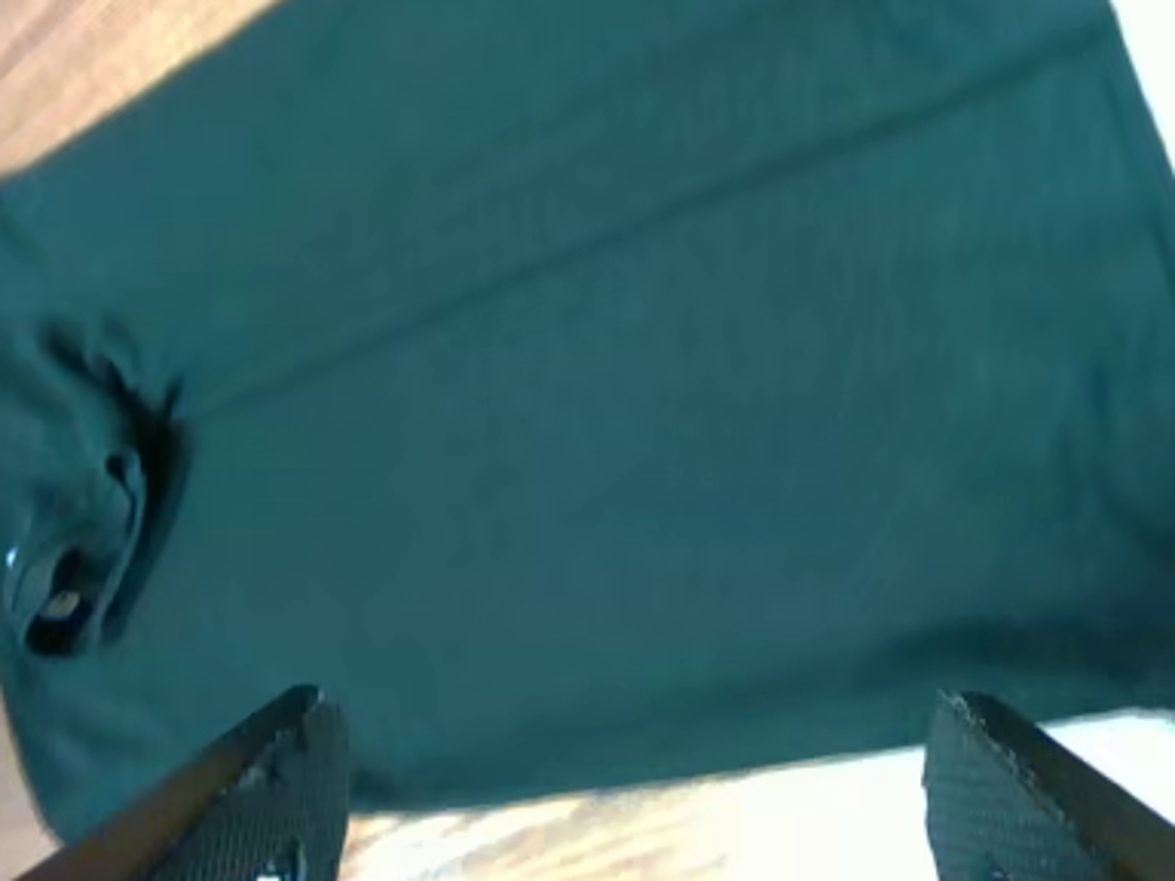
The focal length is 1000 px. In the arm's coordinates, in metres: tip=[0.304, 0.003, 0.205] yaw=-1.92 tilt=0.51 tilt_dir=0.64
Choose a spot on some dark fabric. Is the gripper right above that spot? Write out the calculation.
Dark fabric: pixel (585, 371)
Spot straight below the gripper: (951, 395)
Offset right in the image: about -0.121 m
Offset up in the image: about -0.001 m
Image right, in the arm's axes = (cos(yaw), sin(yaw)) = (cos(-1.92), sin(-1.92)) = (-0.342, -0.940)
Image up, in the arm's axes = (-sin(yaw), cos(yaw)) = (0.940, -0.342)
Move = offset right * image right + offset up * image up = -0.121 * (-0.342, -0.940) + (-0.001) * (0.940, -0.342) = (0.040, 0.114) m
Target = tip + move = (0.304, 0.003) + (0.040, 0.114) = (0.344, 0.117) m
Length of the move = sqrt(0.040^2 + 0.114^2) = 0.121 m
Lined up (within 0.02 m)? 0.121 >= 0.02, so no
